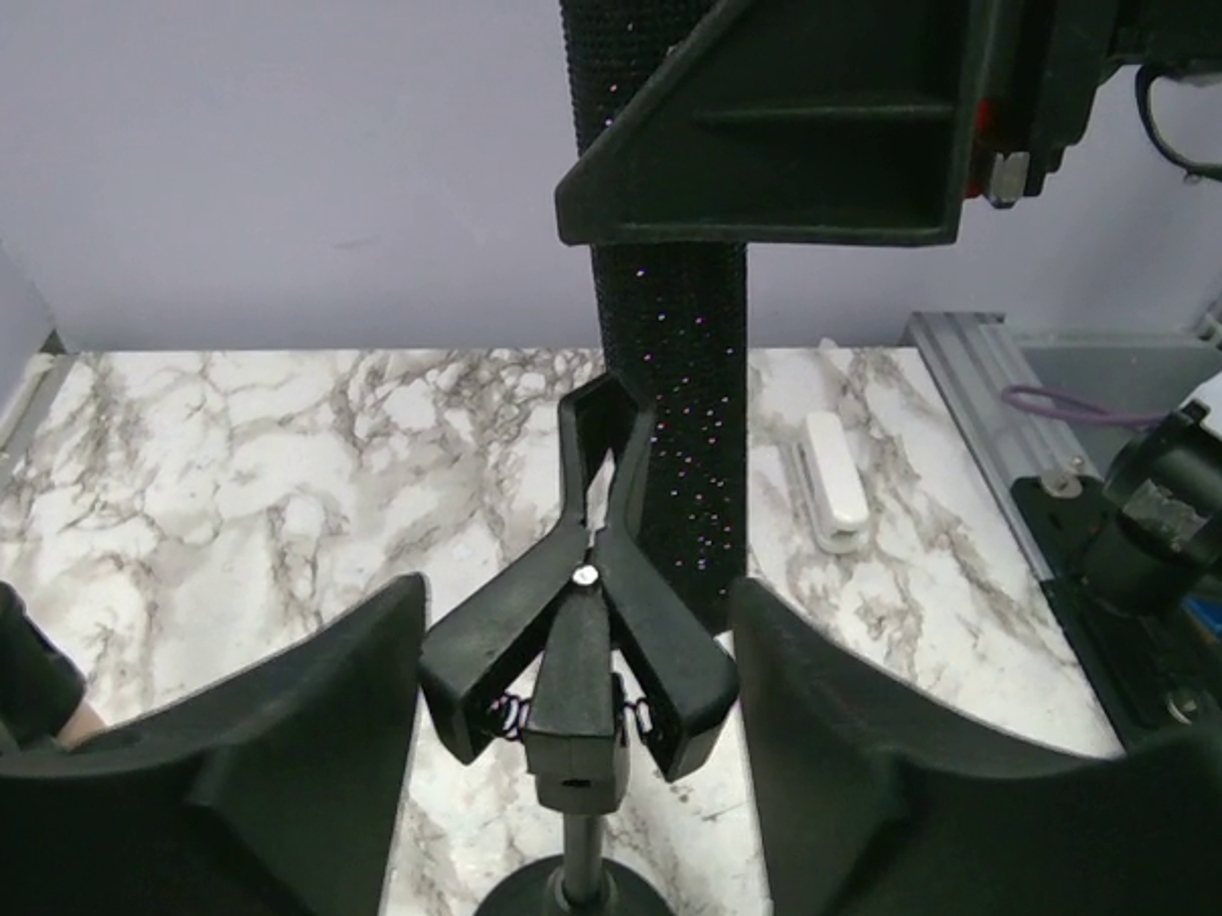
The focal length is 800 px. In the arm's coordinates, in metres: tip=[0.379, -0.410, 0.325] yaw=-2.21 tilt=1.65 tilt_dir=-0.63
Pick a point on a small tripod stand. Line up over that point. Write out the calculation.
Small tripod stand: at (582, 596)
Spot straight below the gripper: (578, 596)
Gap right in the picture ≈ 0.001 m
Gap up in the picture ≈ -0.012 m
Picture right, in the arm's axes = (cos(yaw), sin(yaw)) = (cos(-2.21), sin(-2.21)) = (-0.597, -0.803)
Picture up, in the arm's axes = (-sin(yaw), cos(yaw)) = (0.803, -0.597)
Move = gap right * picture right + gap up * picture up = 0.001 * (-0.597, -0.803) + (-0.012) * (0.803, -0.597) = (-0.010, 0.006) m
Goal = tip + move = (0.379, -0.410) + (-0.010, 0.006) = (0.369, -0.404) m
Distance to move = sqrt((-0.010)^2 + 0.006^2) = 0.012 m
Lined up before moving (within 0.02 m)? 0.012 < 0.02, so yes
